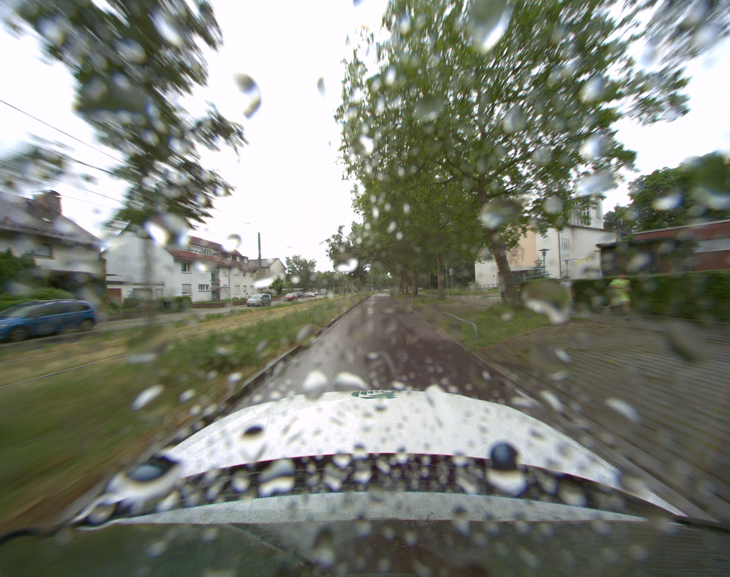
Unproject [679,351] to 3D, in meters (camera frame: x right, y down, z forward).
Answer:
(5.99, 1.23, 5.29)

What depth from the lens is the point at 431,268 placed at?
4929 cm

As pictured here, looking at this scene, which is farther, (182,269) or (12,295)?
(182,269)

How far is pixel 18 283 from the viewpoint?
16.3 meters

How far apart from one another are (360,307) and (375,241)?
1257 centimetres

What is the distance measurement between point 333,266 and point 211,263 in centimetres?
2413

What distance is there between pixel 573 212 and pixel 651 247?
3.76 m

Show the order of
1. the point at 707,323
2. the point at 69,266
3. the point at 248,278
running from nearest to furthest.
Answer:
the point at 707,323, the point at 69,266, the point at 248,278

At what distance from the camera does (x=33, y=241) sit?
19.7m

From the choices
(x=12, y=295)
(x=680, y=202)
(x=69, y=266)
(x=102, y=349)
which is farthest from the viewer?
(x=680, y=202)

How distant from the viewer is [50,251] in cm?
2086

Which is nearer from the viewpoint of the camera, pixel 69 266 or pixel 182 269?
pixel 69 266

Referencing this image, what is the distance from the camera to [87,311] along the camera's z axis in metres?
14.9

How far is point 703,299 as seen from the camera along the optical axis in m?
7.96

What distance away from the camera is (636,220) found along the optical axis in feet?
115

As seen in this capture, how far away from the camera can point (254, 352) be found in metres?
5.37

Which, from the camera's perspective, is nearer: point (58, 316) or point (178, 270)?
point (58, 316)

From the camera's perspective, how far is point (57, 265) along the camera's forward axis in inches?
829

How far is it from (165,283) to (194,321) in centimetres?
2246

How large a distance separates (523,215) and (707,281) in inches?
247

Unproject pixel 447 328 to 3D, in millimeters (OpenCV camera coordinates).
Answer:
(2689, 1453, 9555)

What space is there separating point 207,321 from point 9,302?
10.1m

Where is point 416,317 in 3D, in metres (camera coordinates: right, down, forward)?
(2.34, 1.54, 13.65)
